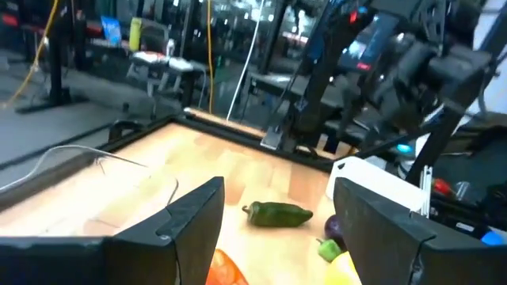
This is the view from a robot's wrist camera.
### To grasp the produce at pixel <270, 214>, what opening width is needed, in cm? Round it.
Looks like 4 centimeters.

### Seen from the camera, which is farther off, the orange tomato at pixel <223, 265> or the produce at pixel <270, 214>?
The produce is deeper.

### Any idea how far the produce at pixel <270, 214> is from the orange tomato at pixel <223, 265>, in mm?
Best guess: 155 millimeters.

